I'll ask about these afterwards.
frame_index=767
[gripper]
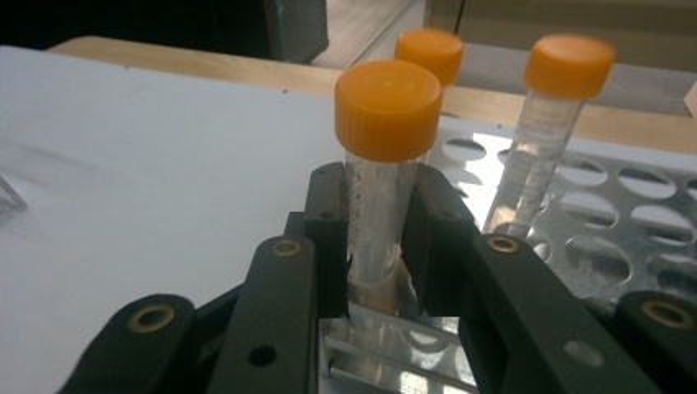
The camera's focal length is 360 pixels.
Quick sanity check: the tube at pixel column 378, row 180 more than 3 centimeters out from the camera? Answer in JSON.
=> {"value": true}
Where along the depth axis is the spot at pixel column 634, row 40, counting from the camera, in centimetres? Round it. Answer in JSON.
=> {"value_cm": 113}
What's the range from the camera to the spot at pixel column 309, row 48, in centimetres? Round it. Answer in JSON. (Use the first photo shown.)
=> {"value_cm": 177}
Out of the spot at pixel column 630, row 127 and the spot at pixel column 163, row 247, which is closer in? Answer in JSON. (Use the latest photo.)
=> {"value": "spot at pixel column 163, row 247"}
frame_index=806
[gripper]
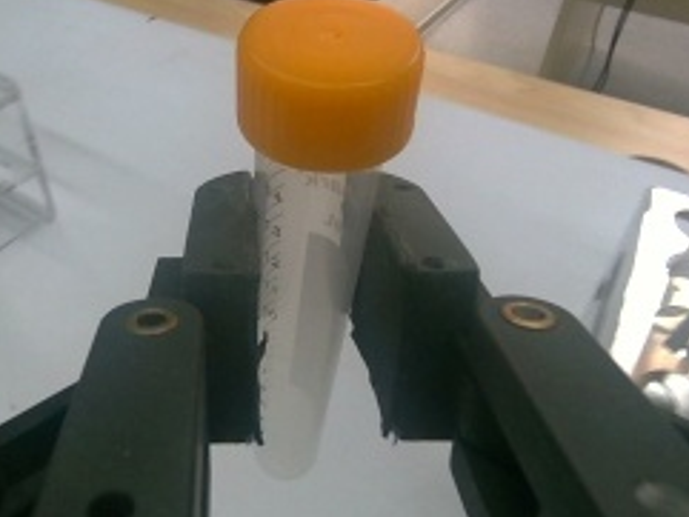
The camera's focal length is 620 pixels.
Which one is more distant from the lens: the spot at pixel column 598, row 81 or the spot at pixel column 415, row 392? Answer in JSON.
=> {"value": "spot at pixel column 598, row 81"}
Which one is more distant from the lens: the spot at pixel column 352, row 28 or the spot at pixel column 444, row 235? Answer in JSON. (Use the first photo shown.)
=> {"value": "spot at pixel column 352, row 28"}
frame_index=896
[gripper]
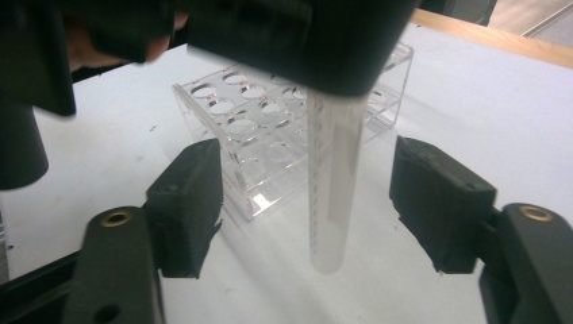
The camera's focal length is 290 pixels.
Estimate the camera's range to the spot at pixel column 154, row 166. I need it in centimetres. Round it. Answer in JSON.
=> {"value_cm": 25}
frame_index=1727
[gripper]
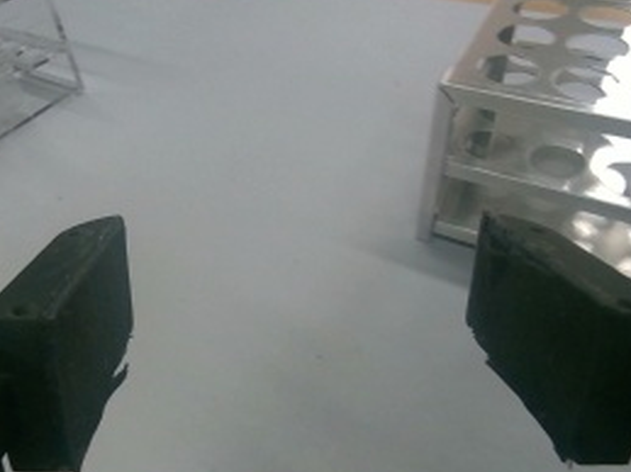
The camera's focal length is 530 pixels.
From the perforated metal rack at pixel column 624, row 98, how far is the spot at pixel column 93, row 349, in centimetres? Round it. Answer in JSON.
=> {"value_cm": 16}
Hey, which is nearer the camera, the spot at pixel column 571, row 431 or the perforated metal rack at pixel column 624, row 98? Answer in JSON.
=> {"value": "spot at pixel column 571, row 431"}
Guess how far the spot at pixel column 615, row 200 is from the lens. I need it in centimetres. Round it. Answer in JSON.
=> {"value_cm": 18}
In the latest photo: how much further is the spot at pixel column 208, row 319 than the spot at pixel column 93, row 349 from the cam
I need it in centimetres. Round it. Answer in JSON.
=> {"value_cm": 12}
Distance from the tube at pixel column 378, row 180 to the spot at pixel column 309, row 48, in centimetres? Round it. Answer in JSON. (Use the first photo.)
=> {"value_cm": 187}
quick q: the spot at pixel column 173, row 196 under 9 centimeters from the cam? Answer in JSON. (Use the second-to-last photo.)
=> {"value": true}
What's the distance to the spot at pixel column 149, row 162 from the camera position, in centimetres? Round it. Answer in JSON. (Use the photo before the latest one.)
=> {"value_cm": 25}
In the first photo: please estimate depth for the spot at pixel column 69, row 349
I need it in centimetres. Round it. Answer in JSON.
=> {"value_cm": 17}
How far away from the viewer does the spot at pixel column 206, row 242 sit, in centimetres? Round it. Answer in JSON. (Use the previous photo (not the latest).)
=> {"value_cm": 8}
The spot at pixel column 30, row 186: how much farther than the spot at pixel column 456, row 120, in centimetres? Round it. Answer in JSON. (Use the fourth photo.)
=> {"value_cm": 7}
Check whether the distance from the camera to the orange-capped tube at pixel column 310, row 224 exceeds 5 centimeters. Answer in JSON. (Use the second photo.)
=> {"value": true}
